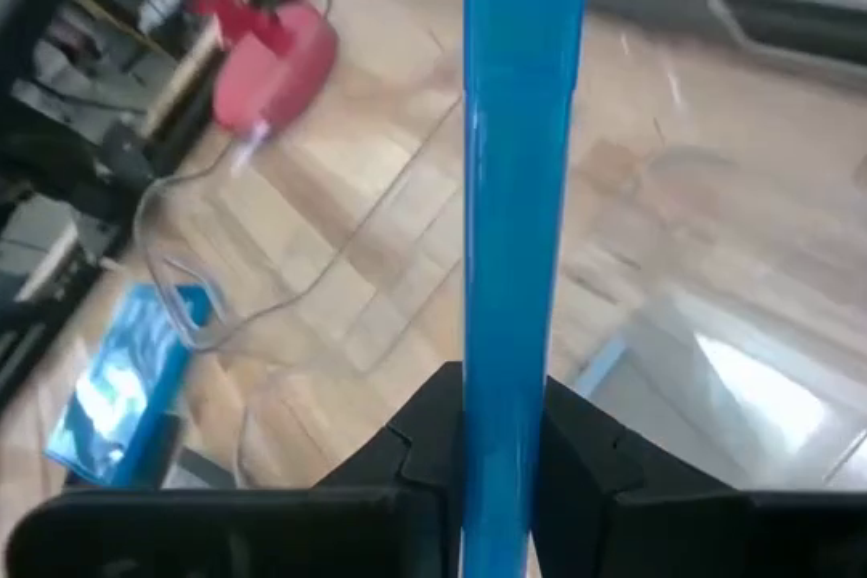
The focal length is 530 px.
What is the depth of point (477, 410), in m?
0.075
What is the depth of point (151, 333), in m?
0.446
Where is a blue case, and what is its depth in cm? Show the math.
Location: (132, 379)
Edges: (82, 475), (166, 313)
Apparent size = sqrt((166 - 82)**2 + (475 - 313)**2) = 182 px
Real size ~ 14.2 cm
Depth = focal length * real size / apparent size = 530 * 14.2 / 182 = 41.4 cm
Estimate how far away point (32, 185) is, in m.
0.512
